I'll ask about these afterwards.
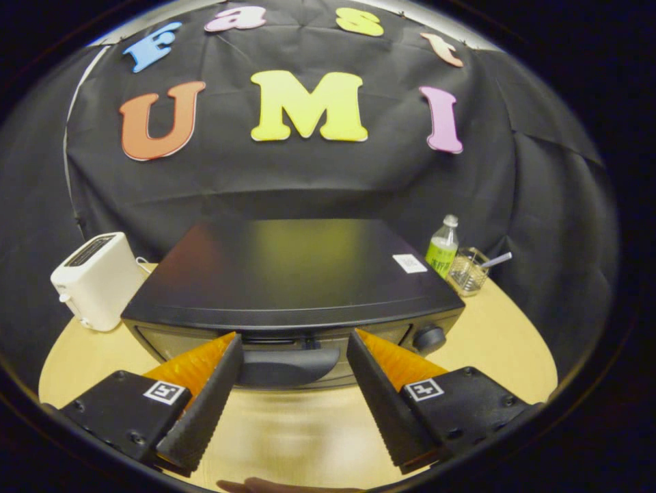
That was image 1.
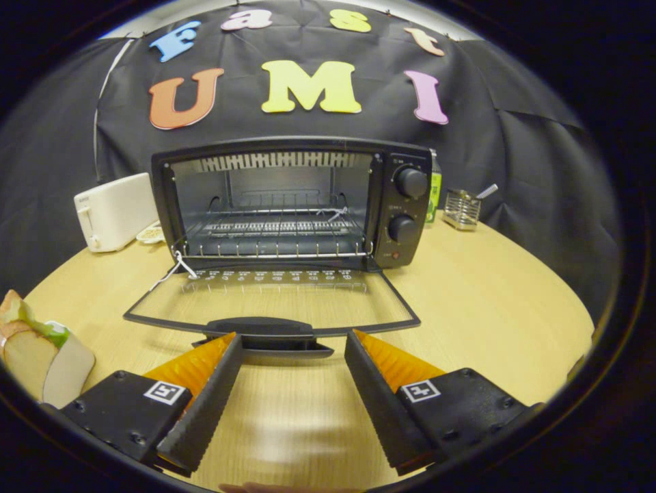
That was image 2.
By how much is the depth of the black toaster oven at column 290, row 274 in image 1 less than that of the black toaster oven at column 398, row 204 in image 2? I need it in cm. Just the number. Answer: 4.4
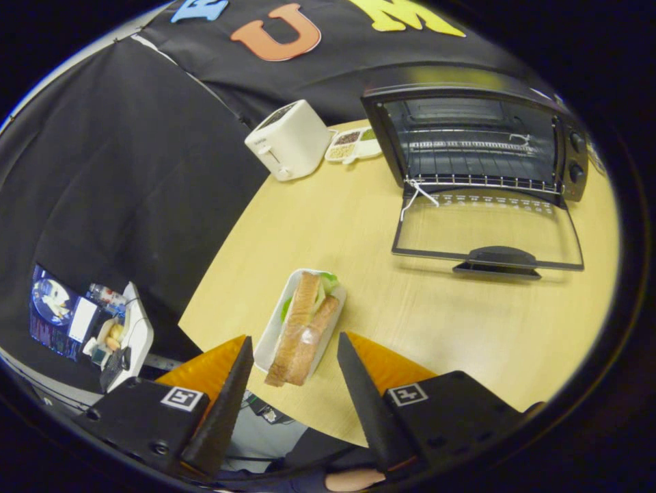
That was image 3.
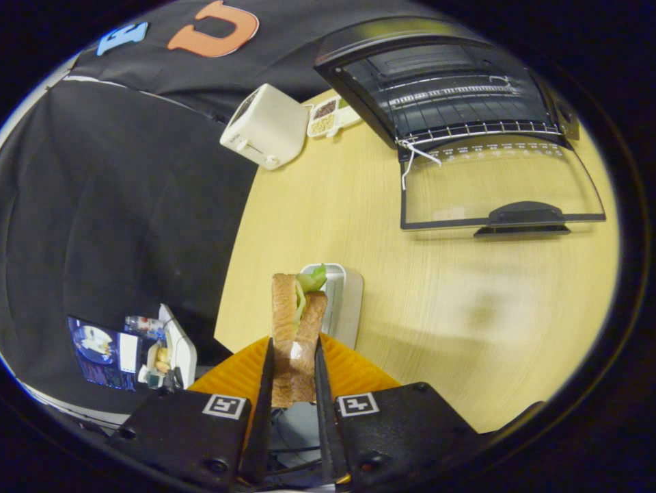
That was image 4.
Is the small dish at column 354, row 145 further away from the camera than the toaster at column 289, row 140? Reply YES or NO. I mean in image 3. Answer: YES.
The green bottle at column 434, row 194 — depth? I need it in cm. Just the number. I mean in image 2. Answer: 46.8
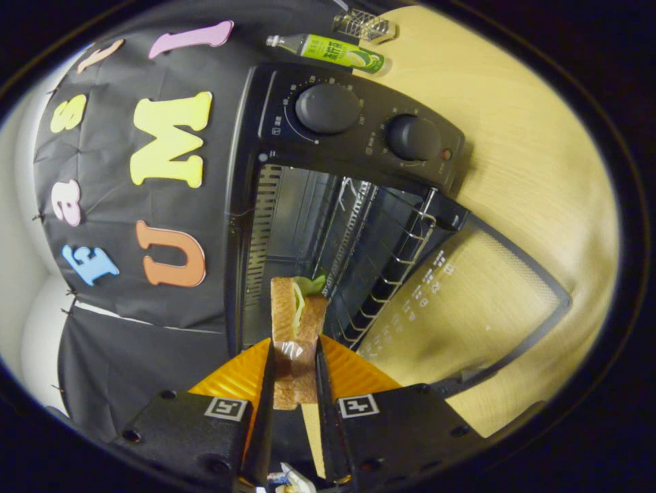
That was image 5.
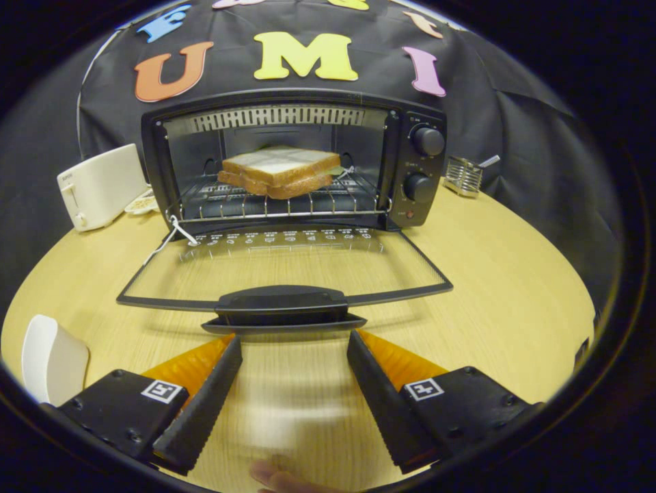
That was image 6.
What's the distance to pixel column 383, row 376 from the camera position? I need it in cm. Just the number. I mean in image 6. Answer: 8.8
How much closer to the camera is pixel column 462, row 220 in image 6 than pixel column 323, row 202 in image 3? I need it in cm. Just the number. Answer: 9.9
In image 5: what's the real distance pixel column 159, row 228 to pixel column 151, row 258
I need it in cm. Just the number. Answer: 15.4
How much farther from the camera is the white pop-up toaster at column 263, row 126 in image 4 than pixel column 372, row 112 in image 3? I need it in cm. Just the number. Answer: 16.2
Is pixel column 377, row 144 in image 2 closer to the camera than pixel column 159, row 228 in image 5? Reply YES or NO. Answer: YES.
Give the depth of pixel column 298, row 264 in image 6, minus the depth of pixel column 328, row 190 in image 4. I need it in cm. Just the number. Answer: -16.1
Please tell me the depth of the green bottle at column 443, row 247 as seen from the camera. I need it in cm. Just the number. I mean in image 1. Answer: 40.6
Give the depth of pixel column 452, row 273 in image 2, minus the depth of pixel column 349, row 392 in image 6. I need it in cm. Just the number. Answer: 20.7
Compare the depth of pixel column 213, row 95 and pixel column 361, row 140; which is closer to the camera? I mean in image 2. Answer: pixel column 361, row 140
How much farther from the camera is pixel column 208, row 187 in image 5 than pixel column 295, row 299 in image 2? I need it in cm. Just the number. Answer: 29.2
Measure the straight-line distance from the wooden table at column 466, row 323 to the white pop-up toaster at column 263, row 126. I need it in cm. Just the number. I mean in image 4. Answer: 51.9
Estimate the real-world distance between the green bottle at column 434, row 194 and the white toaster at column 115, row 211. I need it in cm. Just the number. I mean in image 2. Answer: 73.3
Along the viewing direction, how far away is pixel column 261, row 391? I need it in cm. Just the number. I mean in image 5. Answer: 7.4
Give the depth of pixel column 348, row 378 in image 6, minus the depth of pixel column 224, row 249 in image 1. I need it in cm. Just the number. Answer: -10.8
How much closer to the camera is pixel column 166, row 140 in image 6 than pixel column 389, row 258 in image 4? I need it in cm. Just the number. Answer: 12.2
